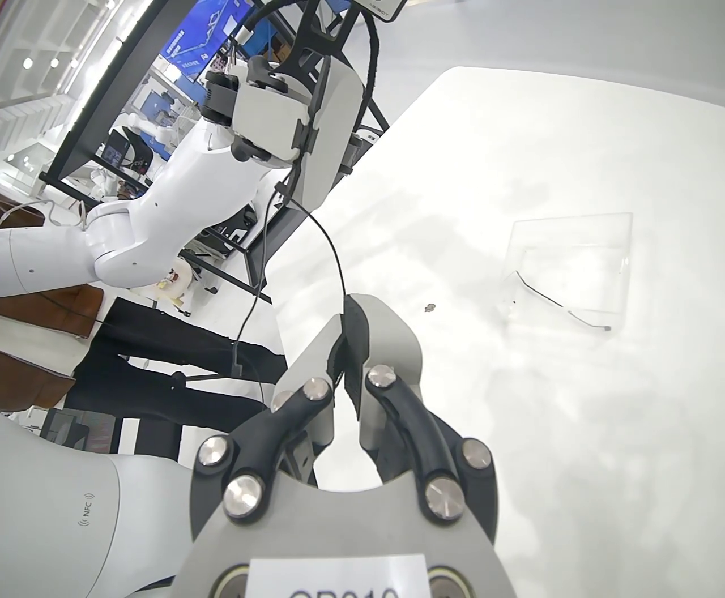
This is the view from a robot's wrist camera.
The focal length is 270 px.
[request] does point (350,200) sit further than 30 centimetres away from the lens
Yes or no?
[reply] Yes
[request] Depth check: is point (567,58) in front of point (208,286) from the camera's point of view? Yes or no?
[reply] Yes
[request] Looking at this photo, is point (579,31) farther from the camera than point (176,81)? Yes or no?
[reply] No
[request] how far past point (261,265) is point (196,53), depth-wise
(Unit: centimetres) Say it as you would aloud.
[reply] One hundred eighty-five centimetres
